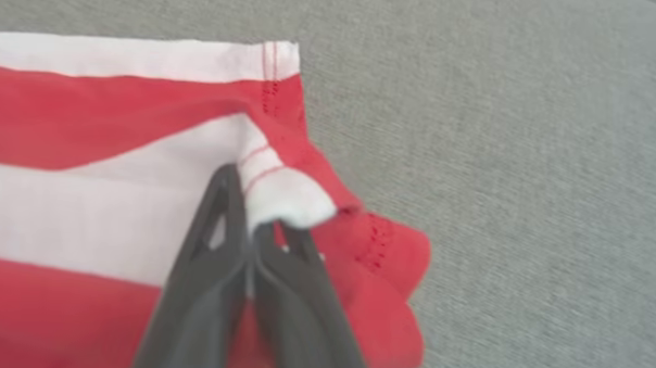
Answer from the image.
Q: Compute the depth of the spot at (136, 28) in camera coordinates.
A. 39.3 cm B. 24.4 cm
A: B
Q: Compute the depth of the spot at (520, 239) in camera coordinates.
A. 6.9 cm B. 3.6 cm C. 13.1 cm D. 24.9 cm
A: D
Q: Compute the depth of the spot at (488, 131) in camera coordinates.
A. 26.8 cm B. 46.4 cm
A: A
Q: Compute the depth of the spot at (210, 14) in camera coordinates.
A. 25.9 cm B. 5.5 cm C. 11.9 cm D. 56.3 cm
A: A
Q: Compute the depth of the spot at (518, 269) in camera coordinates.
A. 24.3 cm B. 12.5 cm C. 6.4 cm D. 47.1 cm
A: A
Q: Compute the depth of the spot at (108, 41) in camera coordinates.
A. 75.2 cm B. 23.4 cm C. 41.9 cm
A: B
